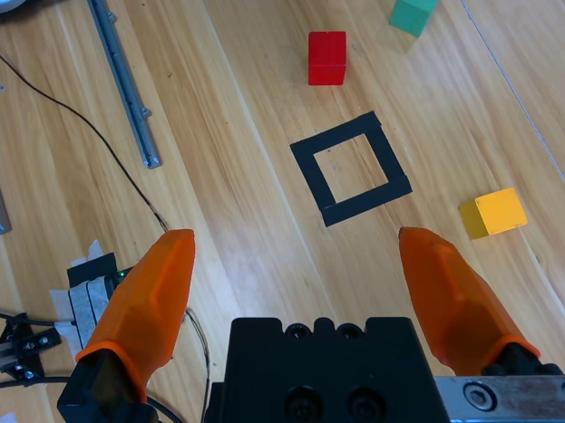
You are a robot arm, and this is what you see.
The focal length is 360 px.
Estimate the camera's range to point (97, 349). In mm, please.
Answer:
Approximately 83 millimetres
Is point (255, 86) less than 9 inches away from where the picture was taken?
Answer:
No
